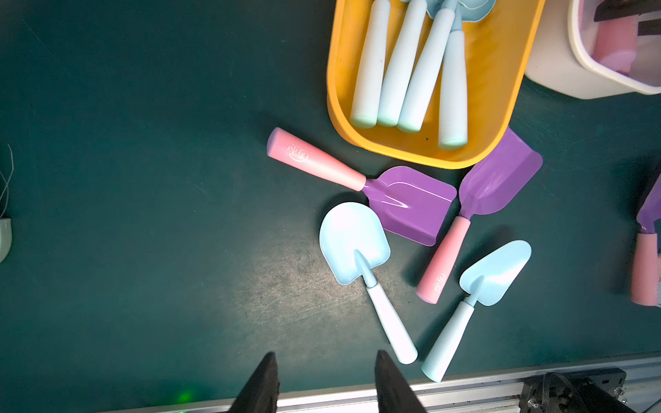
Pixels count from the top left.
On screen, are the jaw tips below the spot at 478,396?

no

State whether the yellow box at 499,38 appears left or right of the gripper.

right

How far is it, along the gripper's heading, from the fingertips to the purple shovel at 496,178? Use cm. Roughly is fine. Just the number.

21

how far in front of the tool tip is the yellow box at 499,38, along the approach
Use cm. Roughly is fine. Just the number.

20

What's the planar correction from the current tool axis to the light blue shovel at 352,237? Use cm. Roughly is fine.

3 to the right, 5 down

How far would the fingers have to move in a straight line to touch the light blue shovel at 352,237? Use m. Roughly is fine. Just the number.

0.17

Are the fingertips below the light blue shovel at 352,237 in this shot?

yes

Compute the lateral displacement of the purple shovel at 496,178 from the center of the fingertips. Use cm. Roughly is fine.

21 to the right

